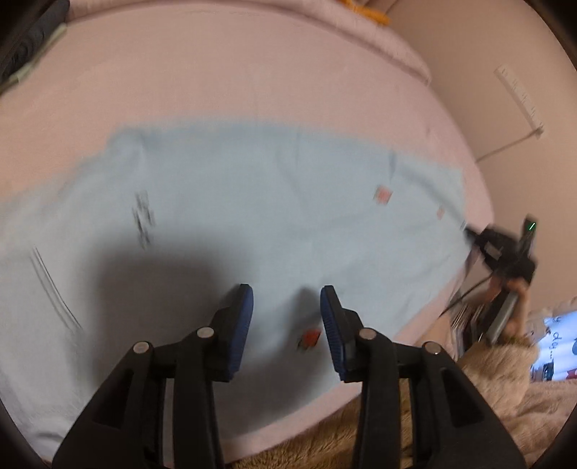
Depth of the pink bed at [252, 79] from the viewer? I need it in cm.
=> About 17.6 cm from the camera.
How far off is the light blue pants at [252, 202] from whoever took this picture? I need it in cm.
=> 13.2 cm, roughly.
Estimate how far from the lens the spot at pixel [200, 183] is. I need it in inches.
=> Depth: 4.7 in.
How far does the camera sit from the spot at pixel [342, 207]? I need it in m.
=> The camera is 0.164 m from the spot at pixel [342, 207].
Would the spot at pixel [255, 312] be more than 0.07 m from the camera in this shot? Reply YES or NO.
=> YES.
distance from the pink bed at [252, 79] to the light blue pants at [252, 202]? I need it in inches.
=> Estimated: 5.5 in.
